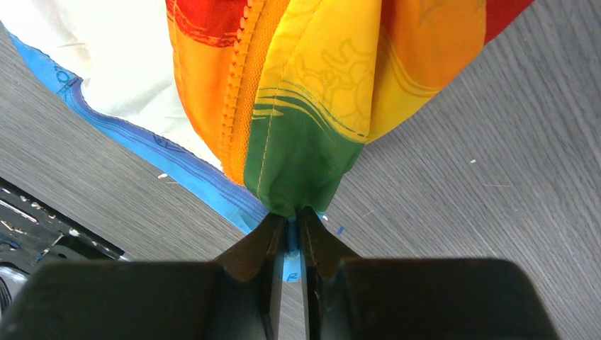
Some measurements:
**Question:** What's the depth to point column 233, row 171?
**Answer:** Around 11.8 centimetres.

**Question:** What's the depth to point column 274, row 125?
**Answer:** Around 10.3 centimetres.

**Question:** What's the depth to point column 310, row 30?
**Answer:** Around 8.5 centimetres.

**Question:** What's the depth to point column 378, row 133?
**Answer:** Around 11.7 centimetres.

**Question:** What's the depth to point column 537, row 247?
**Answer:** Around 18.7 centimetres.

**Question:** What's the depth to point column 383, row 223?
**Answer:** Around 18.9 centimetres.

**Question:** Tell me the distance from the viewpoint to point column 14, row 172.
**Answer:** I'd estimate 19.9 centimetres.

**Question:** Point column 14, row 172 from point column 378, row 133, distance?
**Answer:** Estimated: 23.2 centimetres.

